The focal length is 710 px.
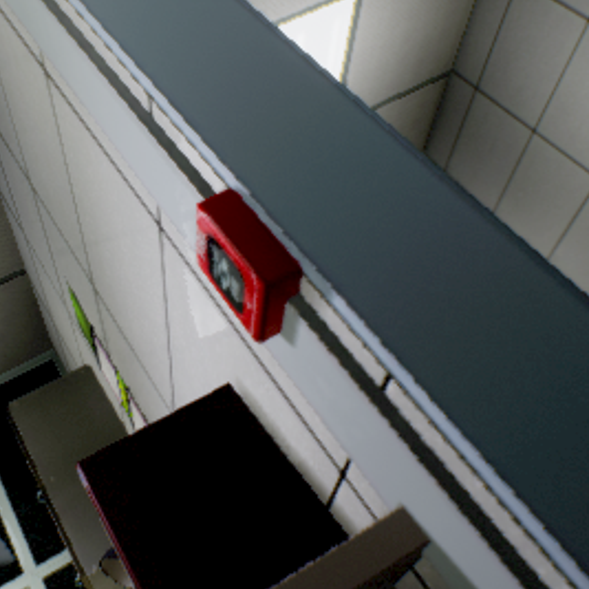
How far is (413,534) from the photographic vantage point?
2.63 feet

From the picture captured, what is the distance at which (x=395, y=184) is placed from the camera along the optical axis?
854mm

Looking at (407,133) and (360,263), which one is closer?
(360,263)

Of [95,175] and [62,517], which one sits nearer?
[95,175]

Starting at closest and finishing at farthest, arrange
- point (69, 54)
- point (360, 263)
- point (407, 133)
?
point (360, 263)
point (69, 54)
point (407, 133)

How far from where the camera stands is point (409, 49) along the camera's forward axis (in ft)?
15.1

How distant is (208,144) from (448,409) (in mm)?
409

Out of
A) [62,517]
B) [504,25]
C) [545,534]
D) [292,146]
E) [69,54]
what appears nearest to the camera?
[545,534]

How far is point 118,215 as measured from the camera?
139 centimetres

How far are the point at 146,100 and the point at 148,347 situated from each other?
89 cm

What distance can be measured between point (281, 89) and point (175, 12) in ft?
0.75

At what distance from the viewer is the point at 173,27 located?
99 centimetres

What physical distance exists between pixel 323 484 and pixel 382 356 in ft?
1.28

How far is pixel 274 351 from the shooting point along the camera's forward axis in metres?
0.93

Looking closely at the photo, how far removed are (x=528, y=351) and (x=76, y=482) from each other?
2.42 metres

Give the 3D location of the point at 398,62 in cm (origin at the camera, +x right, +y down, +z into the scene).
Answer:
(62, -147, 463)

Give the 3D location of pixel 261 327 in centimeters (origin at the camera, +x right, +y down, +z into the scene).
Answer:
(-4, 4, 84)

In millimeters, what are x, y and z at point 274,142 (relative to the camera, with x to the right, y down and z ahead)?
(-28, -189, 876)

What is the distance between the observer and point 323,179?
85 centimetres

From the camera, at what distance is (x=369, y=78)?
15.0 feet

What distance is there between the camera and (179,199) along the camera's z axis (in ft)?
3.18

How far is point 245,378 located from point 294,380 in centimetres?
25

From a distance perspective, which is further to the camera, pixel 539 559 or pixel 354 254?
pixel 354 254
